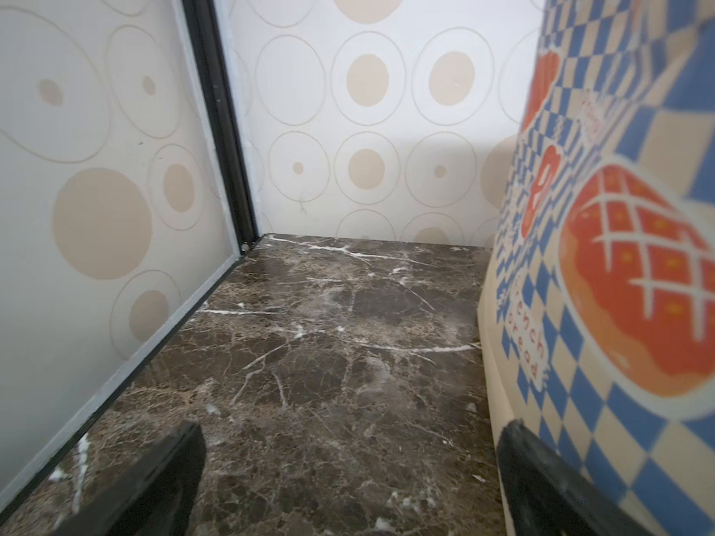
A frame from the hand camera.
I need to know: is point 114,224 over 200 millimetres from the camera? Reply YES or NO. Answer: YES
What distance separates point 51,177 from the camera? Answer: 24.7 centimetres
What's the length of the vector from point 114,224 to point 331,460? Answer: 30.5 centimetres
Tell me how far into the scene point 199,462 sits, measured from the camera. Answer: 9.0 centimetres
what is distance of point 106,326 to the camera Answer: 30.4 centimetres
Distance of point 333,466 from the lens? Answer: 20.4 centimetres
